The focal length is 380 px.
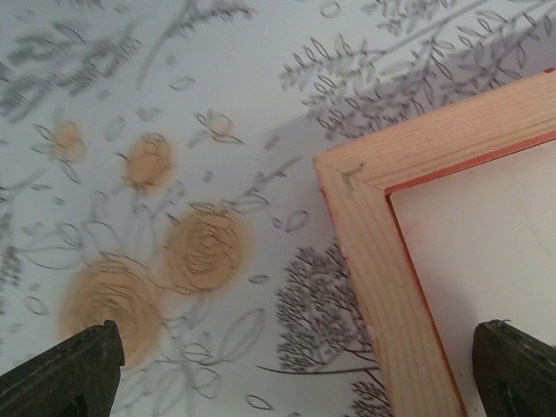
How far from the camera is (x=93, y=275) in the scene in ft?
0.442

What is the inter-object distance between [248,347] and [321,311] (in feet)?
0.084

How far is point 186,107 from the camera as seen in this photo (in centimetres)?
13.6

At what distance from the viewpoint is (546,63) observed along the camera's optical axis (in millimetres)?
110

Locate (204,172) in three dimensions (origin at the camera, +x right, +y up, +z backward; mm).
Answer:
(-25, 12, -131)

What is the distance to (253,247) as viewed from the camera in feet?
0.402

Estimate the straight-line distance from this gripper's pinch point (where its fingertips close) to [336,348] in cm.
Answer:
2.3

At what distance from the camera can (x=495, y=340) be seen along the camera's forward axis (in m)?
0.081

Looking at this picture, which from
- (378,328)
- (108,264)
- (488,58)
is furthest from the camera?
(108,264)

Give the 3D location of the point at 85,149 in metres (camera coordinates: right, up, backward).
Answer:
(-0.073, 0.022, -0.143)

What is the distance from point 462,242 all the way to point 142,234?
0.103 metres

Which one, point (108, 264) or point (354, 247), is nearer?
point (354, 247)

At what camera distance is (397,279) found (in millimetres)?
92

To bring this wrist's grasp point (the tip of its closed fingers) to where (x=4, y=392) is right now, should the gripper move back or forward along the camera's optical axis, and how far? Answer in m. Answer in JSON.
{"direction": "back", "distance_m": 0.033}

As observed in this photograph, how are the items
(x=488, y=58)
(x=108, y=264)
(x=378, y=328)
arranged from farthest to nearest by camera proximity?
(x=108, y=264)
(x=488, y=58)
(x=378, y=328)

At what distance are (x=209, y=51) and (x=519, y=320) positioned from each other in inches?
5.14

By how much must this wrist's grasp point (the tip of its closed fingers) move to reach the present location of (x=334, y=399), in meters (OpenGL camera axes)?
(0.012, -0.022, -0.015)

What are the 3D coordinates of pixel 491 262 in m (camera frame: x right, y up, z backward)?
(0.058, -0.015, -0.100)

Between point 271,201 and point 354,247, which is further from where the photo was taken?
point 271,201

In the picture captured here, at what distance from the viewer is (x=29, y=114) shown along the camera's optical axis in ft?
0.500

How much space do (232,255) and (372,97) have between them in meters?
0.069

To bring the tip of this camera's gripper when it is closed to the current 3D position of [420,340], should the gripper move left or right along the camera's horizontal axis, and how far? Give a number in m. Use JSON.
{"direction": "right", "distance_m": 0.030}

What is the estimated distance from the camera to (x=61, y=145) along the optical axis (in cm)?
14.6

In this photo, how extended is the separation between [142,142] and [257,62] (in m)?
0.050

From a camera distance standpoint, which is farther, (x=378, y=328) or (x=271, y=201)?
(x=271, y=201)

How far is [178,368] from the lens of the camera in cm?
12.2

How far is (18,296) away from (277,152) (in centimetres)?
11.0
